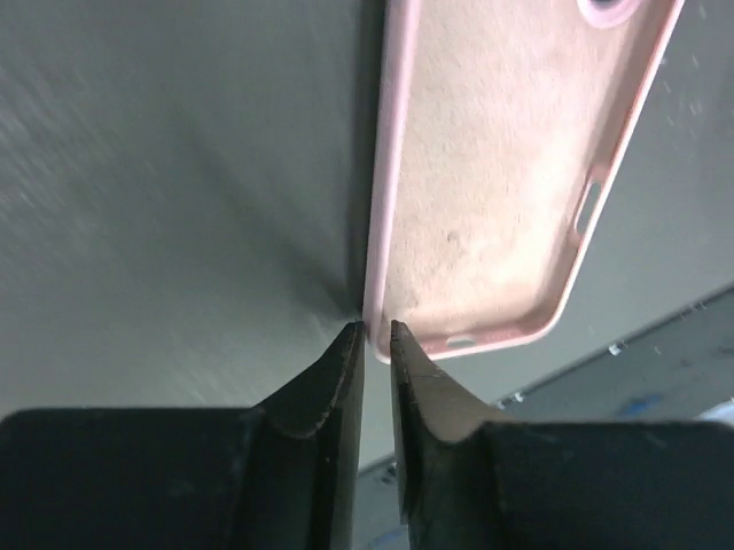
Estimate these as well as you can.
Point (x=354, y=44) closer than 2.5 inches to the lens?

Nope.

Assess if point (x=586, y=478) is at a larger distance from the camera than point (x=85, y=164).

Nope.

closer to camera: point (x=405, y=283) or point (x=337, y=378)? Answer in a sentence.

Comparing point (x=405, y=283) with point (x=337, y=378), the nearer to the camera is point (x=337, y=378).

i need the depth for point (x=641, y=305)
Answer in a sentence.

Point (x=641, y=305) appears at a camera distance of 8.2 inches.

Compute the depth of point (x=168, y=151) in camera coordinates. Answer in a sentence.

Point (x=168, y=151) is at a depth of 4.2 inches.

